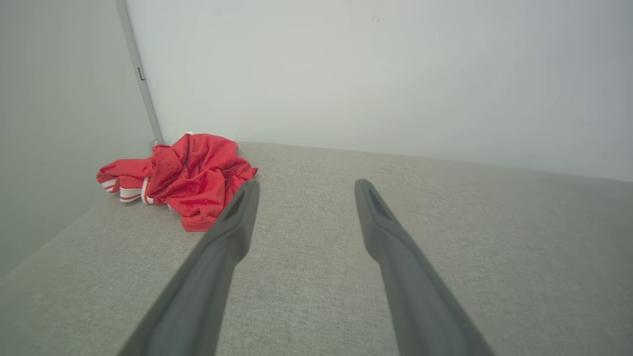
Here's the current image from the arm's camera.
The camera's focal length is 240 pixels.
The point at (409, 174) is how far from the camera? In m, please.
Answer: 0.411m
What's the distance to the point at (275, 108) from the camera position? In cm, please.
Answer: 70.2cm
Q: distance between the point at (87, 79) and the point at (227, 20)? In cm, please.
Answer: 37.0cm
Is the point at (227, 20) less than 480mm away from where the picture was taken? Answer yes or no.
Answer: no
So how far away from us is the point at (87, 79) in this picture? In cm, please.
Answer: 55.3cm
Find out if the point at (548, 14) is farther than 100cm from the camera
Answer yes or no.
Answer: no
